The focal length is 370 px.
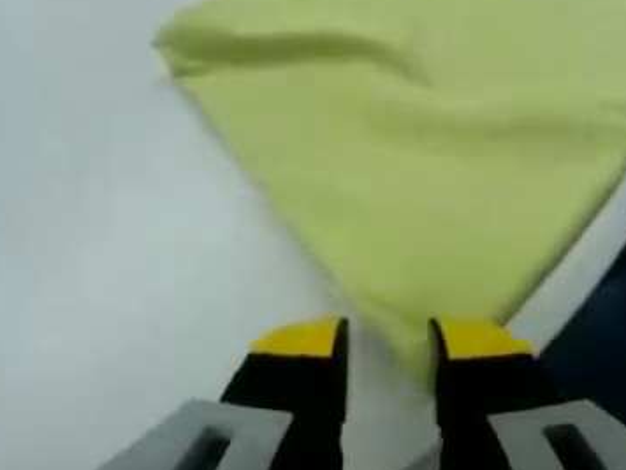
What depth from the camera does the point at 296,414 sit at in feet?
0.24

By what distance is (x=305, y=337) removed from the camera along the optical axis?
10.5 centimetres

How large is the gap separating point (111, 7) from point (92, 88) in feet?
0.21

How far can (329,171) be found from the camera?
0.15 m

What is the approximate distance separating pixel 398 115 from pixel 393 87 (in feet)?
0.05

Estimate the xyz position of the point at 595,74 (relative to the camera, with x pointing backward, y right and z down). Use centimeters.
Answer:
(-15.4, 16.0, -8.6)

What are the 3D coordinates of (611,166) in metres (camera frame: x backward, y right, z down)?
(-0.145, 0.152, -0.029)

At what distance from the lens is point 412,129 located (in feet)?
0.51

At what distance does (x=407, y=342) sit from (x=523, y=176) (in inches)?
3.55

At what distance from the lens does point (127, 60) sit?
17.4 cm

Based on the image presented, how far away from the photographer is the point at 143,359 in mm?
149

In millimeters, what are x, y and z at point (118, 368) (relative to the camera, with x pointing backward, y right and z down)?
(-149, -91, 65)

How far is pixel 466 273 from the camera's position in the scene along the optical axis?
0.14 metres

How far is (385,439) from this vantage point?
13.6 centimetres

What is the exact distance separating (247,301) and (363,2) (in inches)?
6.26

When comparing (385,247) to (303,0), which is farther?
(303,0)

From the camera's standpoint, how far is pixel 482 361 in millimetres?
88

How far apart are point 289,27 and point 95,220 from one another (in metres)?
0.14

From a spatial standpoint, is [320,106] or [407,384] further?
[320,106]

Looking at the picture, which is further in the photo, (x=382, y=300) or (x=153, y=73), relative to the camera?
(x=153, y=73)

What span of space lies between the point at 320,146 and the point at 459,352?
0.10 m
